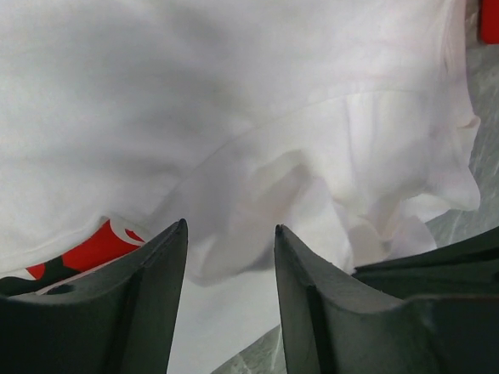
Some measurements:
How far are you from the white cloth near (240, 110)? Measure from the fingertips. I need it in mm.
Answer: About 74mm
